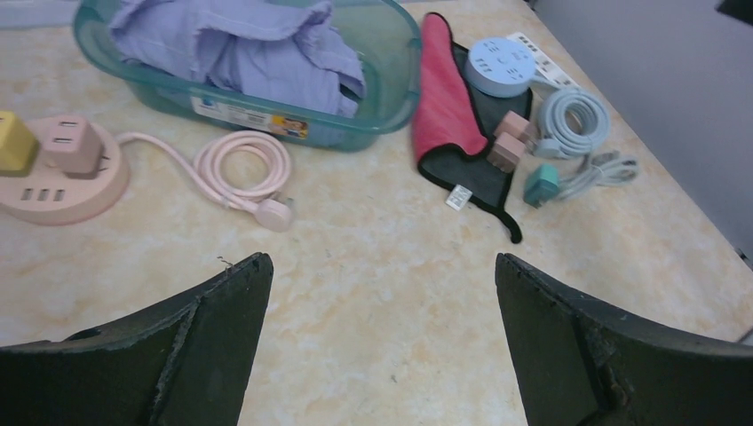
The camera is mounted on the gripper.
The gripper is, relative to the pink USB plug at (71, 144) in this image, on the right.
Answer: to be horizontally centred in the photo, the yellow plug at (19, 145) moves right.
